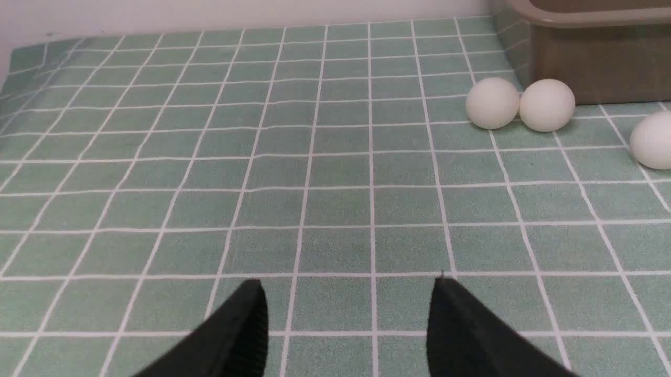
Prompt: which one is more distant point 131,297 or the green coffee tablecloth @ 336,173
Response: The green coffee tablecloth @ 336,173.

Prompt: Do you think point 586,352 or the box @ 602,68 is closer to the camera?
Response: Point 586,352 is nearer.

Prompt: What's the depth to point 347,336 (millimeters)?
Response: It's 258 mm away.

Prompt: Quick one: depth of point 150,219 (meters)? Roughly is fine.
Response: 0.33 m, roughly.

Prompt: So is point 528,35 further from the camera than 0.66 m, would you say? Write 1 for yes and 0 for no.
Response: 0

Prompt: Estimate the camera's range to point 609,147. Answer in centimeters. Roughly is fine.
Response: 36 cm or so.

